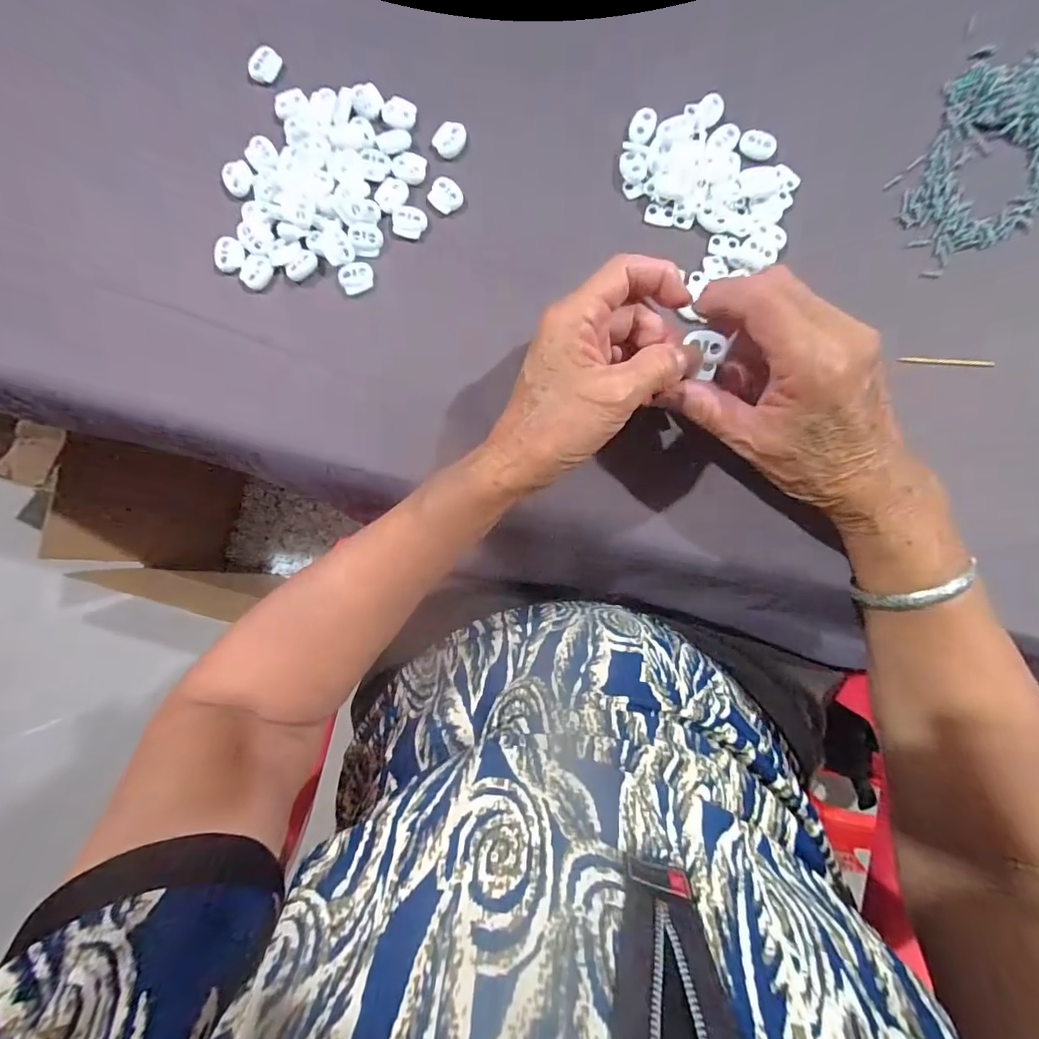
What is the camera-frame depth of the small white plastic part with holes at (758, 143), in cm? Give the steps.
Edge pixels: (738, 145), (777, 145)
Physical size across the line of sight ≈ 2.4 cm
Size in the image = 777 − 738 = 39 px
Focal length ≈ 490 px
Distance = focal length × physical size ÷ size in the image = 490 × 2.4 ÷ 39 = 30.2 cm
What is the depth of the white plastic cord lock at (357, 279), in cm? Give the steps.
Edge pixels: (337, 279), (374, 279)
Physical size across the line of sight ≈ 2.4 cm
Size in the image = 374 − 337 = 37 px
Distance = focal length × physical size ÷ size in the image = 490 × 2.4 ÷ 37 = 31.8 cm
